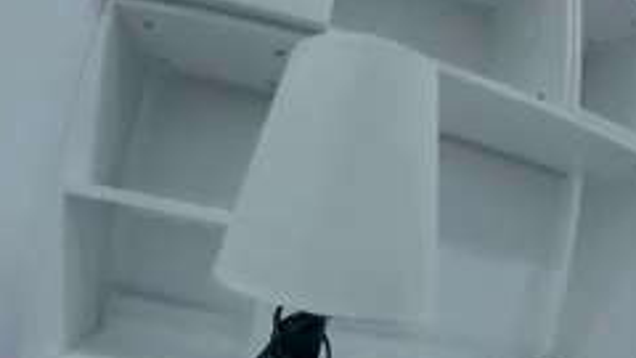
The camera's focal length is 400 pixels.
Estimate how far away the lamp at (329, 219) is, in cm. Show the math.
Physical size ≈ 12.1 cm
Edges: (232, 218), (434, 222)
Size in pixels = √((434 - 232)² + (222 - 218)²) = 202 px
Distance from the camera = focal length · physical size / size in pixels = 400 · 12.1 / 202 = 24.0 cm
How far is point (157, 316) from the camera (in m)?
0.665
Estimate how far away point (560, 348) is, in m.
0.804
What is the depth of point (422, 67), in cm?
24.4
